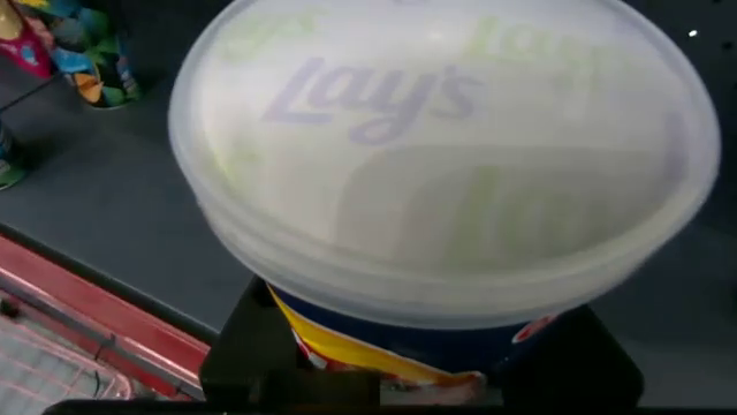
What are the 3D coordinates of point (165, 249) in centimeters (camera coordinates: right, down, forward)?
(-17.6, 3.4, 32.4)

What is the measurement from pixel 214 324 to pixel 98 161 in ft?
0.748

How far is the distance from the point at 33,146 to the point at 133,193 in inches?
5.28

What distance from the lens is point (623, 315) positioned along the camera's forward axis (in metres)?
0.320

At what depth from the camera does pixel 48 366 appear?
3.607 ft

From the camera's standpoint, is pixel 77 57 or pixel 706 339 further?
pixel 77 57

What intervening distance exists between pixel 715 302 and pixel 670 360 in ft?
0.272

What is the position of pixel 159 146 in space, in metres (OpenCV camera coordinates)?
(-0.223, -0.066, 0.399)

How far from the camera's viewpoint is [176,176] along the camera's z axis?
0.374 meters

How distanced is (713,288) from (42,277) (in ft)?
1.923

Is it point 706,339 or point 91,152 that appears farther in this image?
point 91,152

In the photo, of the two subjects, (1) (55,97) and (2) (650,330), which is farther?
(1) (55,97)

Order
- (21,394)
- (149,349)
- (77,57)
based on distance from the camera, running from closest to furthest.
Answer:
(149,349)
(77,57)
(21,394)

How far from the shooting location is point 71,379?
1.077 m

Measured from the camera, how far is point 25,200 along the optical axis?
34.7cm

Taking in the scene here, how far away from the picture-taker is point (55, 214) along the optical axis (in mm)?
340

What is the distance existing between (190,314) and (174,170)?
0.528 feet

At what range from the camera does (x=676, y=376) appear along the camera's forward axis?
29.2 cm

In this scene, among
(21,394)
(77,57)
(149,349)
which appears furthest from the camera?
(21,394)

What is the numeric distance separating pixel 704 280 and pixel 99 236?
541 millimetres

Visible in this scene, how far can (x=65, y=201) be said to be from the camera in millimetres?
349

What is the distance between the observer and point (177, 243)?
0.328 metres

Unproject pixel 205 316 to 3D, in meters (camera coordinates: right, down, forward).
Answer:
(-0.127, 0.082, 0.290)
